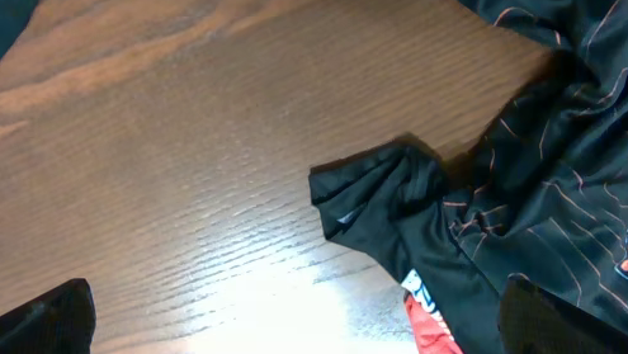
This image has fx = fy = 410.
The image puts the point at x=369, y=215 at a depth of 0.246 m.
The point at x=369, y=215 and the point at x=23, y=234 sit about 0.227 m from each other.
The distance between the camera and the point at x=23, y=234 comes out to 0.263 m.
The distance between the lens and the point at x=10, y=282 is 0.269 m.
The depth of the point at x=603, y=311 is 0.249 m.
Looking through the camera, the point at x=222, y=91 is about 0.245 m away.
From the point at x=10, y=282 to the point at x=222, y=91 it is 0.195 m.
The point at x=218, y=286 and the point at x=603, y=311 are 0.230 m apart.
